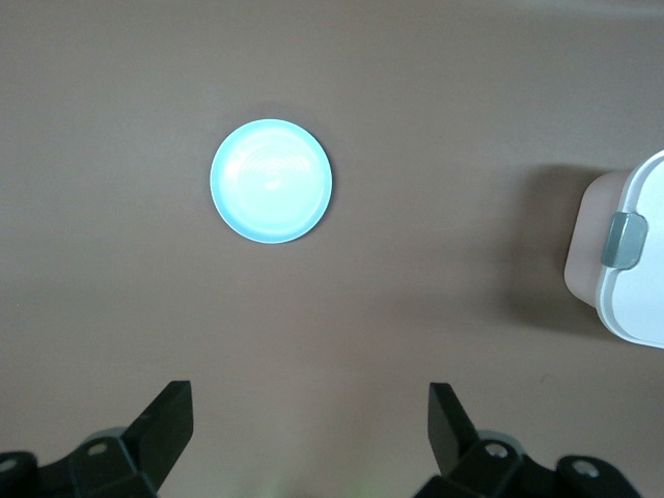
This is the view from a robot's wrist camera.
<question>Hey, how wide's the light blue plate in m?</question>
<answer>0.184 m</answer>
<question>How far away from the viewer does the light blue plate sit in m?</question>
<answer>0.614 m</answer>
